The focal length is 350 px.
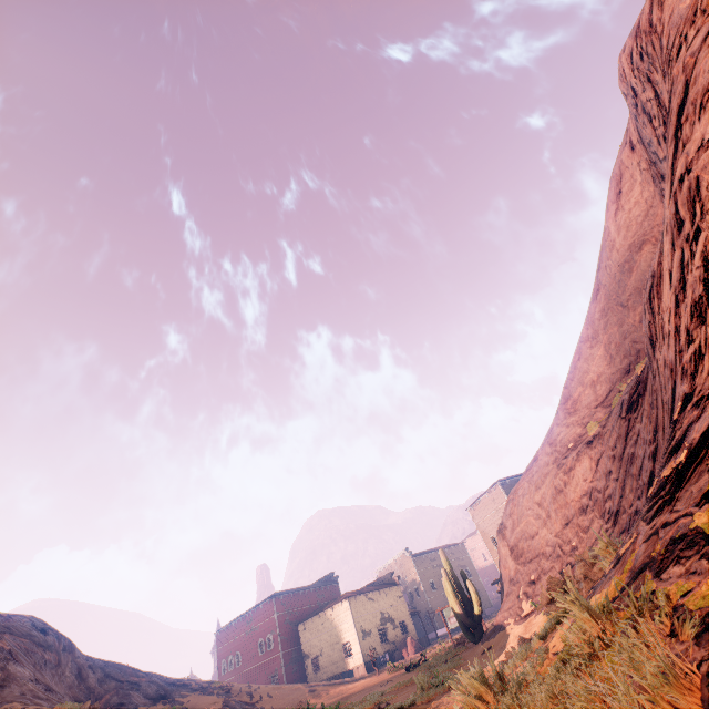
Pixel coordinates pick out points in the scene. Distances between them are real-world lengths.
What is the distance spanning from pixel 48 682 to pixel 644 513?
89.4 feet

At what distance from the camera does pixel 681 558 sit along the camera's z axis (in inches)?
84.0

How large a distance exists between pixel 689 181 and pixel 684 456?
3.23m

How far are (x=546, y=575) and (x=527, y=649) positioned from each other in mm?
10008

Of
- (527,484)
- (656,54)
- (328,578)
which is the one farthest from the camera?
(328,578)

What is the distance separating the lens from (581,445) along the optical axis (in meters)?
13.9

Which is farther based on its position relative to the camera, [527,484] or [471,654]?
[527,484]

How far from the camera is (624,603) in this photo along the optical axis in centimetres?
249

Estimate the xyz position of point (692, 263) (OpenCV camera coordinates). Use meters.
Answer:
(3.90, -1.05, 4.09)

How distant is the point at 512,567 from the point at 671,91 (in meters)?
17.9

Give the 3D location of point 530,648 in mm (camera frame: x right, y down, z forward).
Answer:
(2658, 4453, 5367)

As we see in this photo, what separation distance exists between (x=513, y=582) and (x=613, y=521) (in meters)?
8.13

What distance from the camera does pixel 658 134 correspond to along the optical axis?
27.3 feet

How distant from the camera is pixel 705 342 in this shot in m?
3.72

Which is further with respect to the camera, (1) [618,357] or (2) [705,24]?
(1) [618,357]

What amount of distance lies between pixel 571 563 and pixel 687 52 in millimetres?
13500

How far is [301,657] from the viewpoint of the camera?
45188 mm

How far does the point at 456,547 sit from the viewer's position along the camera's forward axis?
2544 inches

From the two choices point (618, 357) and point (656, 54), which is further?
point (618, 357)

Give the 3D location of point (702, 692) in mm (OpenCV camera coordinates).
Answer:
(1367, 1328, 1391)

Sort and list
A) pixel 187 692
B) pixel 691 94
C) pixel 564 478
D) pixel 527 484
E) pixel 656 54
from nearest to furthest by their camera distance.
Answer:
pixel 691 94
pixel 656 54
pixel 564 478
pixel 527 484
pixel 187 692

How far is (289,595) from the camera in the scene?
162 feet

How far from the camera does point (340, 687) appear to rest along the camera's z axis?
1112 inches
